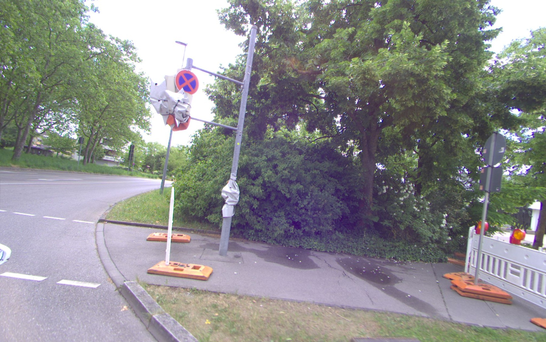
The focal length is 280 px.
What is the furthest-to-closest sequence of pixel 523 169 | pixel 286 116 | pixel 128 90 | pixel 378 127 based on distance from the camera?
pixel 128 90 → pixel 523 169 → pixel 286 116 → pixel 378 127

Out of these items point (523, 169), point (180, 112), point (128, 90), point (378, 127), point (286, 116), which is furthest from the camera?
point (128, 90)

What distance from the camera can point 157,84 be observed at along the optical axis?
4.62 metres

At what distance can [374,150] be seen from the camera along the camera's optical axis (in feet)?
30.7

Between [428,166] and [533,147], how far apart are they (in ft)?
23.8

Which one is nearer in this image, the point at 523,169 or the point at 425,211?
the point at 425,211

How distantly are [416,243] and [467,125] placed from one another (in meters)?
3.43

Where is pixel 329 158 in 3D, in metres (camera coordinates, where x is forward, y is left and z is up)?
(11.67, -2.28, 0.82)

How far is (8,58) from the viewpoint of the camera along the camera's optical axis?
1371cm

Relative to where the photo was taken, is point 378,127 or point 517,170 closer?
point 378,127

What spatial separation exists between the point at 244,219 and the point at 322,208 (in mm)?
2168

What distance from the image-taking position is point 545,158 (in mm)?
13395

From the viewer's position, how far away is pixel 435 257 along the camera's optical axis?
25.8 ft

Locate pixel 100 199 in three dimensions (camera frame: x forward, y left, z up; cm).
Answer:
(1113, 690, -79)

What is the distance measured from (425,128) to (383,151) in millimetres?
2919

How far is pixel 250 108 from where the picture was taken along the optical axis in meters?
8.35

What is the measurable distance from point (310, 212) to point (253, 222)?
1558 millimetres

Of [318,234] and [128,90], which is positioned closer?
[318,234]

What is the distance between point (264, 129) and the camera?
9.48 meters

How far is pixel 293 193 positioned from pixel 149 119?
33.1m

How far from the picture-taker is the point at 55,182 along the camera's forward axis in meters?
15.1

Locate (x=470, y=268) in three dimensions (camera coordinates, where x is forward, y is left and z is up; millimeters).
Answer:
(7810, -5473, -2393)

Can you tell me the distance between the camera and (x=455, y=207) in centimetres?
994
